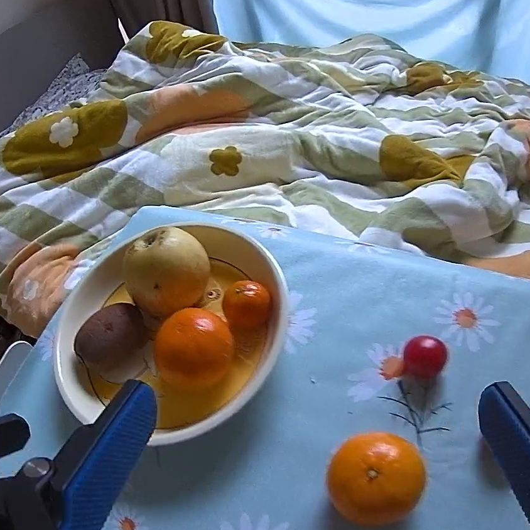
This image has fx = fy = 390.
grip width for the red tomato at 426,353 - 0.032 m
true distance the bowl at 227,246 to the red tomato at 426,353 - 0.188 m
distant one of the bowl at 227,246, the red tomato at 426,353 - The bowl
